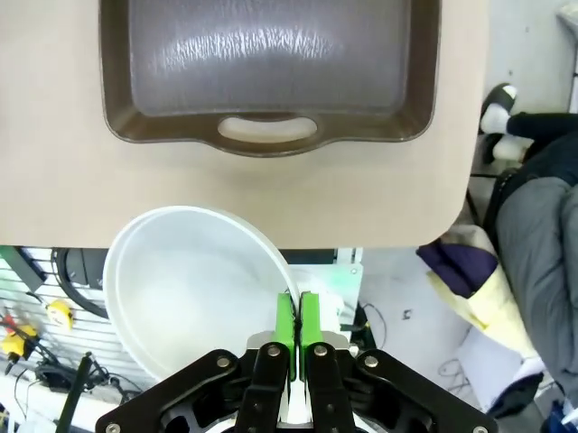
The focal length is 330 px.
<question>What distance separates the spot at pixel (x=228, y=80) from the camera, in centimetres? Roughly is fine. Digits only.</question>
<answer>26</answer>
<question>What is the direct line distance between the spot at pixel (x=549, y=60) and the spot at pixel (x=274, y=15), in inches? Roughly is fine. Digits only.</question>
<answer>60</answer>
